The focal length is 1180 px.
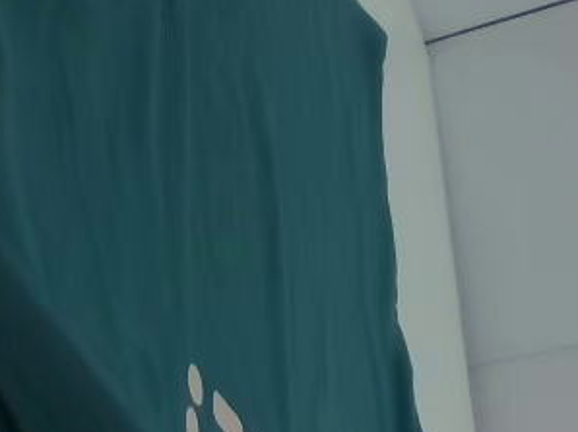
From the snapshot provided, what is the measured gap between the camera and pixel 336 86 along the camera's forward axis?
28.61 inches

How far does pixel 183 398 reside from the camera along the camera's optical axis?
364 millimetres

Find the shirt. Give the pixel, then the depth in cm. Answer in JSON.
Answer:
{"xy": [142, 196], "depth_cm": 36.8}

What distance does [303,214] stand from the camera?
0.58 metres

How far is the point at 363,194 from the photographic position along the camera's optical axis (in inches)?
28.83

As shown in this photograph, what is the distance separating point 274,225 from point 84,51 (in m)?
0.19

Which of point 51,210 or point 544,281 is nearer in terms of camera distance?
point 51,210

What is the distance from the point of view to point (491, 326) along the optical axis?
1.10 meters

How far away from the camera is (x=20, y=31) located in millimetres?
300

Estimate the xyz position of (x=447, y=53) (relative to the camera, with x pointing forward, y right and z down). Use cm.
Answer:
(127.3, 16.2, -16.8)

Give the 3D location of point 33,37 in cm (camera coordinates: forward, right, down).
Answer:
(30.8, -6.7, -4.7)

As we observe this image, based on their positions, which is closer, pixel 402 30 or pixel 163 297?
pixel 163 297

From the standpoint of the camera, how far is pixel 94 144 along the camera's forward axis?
0.34m

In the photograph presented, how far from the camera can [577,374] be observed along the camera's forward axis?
1045 millimetres

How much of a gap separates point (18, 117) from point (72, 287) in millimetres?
45

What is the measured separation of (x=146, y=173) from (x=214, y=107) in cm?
10.1

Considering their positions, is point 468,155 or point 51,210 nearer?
point 51,210

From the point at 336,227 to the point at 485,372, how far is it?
18.59 inches
